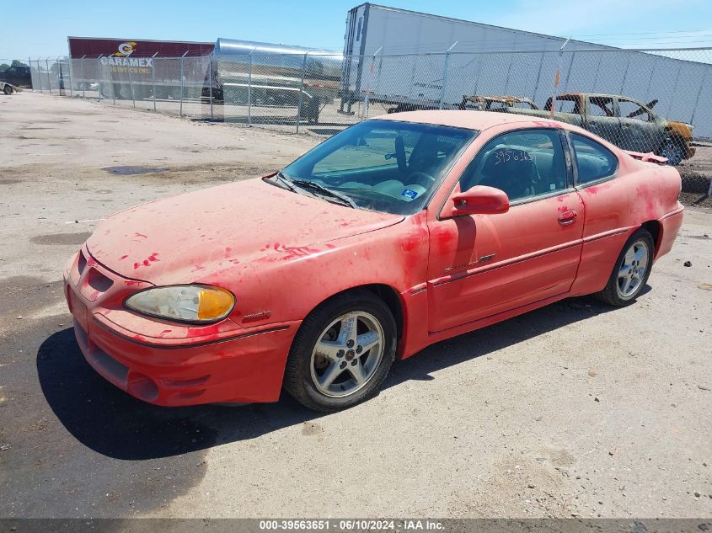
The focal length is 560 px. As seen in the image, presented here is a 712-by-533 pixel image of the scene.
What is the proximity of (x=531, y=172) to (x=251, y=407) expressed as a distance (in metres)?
2.42

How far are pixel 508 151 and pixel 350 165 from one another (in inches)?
42.8

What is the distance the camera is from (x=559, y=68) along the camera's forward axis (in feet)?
36.6

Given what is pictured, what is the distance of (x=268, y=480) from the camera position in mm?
2533

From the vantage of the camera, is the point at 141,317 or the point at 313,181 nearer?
the point at 141,317

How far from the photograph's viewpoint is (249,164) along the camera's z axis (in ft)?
38.7

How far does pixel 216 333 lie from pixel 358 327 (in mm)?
845

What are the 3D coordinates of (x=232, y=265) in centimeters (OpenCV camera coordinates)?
(-59, 0, 267)

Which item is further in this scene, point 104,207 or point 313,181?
point 104,207

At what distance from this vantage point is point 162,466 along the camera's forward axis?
258 cm

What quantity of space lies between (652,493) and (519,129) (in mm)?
2365

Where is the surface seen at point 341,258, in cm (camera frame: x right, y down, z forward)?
(-7, -4, 285)

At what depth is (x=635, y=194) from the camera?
442 cm

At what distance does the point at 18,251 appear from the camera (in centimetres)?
545

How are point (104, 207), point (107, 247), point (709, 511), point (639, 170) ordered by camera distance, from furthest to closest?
1. point (104, 207)
2. point (639, 170)
3. point (107, 247)
4. point (709, 511)

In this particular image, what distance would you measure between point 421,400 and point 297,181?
66.0 inches

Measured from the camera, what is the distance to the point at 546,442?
2908 millimetres

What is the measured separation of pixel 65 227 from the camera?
249 inches

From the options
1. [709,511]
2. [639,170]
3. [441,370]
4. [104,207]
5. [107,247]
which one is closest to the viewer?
[709,511]

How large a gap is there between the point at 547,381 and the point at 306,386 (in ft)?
5.25

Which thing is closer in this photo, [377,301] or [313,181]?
[377,301]

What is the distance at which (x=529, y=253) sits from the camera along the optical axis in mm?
3688

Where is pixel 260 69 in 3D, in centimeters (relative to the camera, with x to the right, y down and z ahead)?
(-387, -801, 2273)
